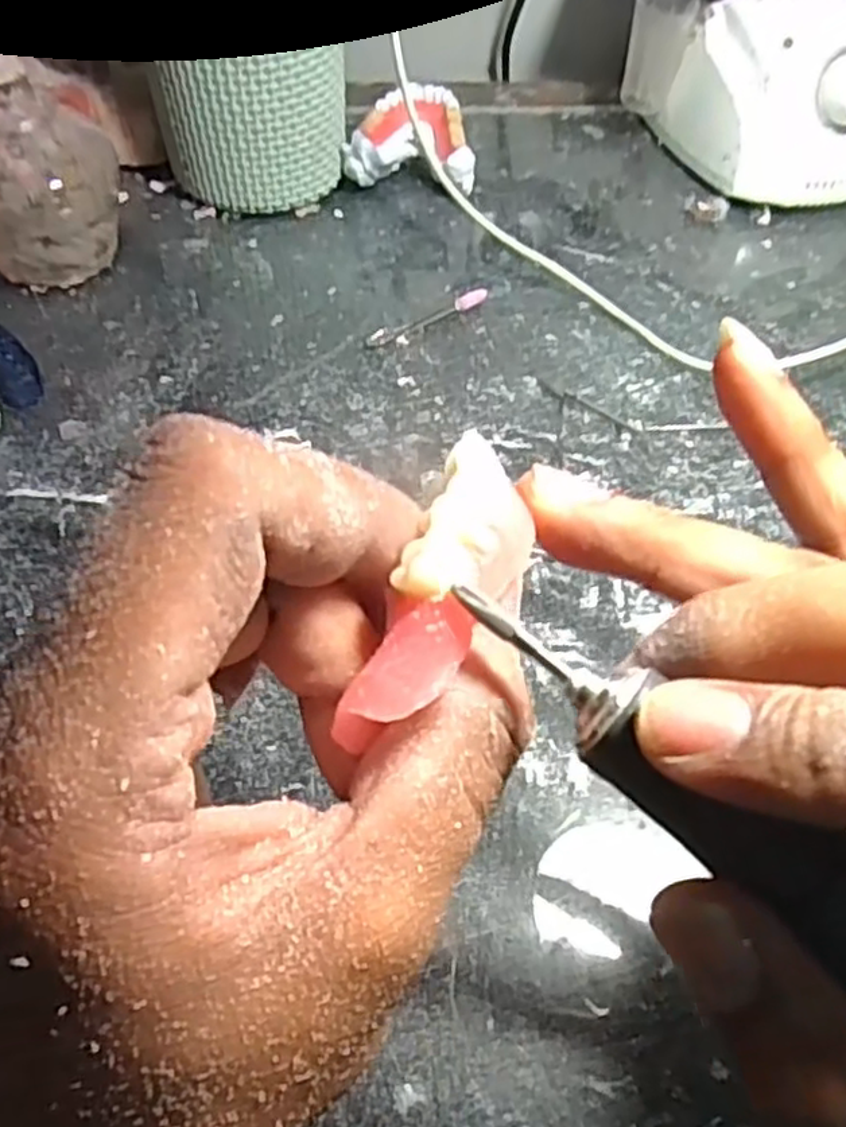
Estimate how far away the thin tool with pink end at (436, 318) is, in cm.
38.5
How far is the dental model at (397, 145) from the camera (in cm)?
44.1
